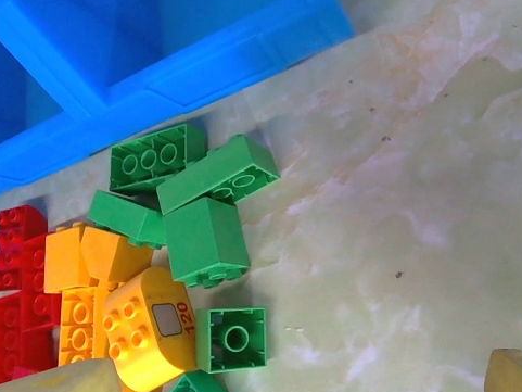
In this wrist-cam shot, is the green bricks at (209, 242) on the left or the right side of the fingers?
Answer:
left
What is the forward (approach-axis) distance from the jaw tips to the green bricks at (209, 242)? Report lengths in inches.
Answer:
5.0 in
